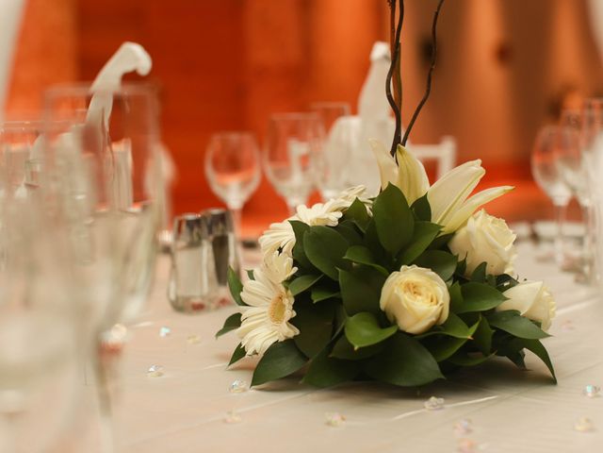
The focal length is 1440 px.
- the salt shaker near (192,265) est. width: 4.3 centimetres
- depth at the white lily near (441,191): 119.2 centimetres
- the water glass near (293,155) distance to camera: 168.0 centimetres
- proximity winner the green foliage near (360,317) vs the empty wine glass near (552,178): the green foliage
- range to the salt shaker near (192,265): 147.6 centimetres
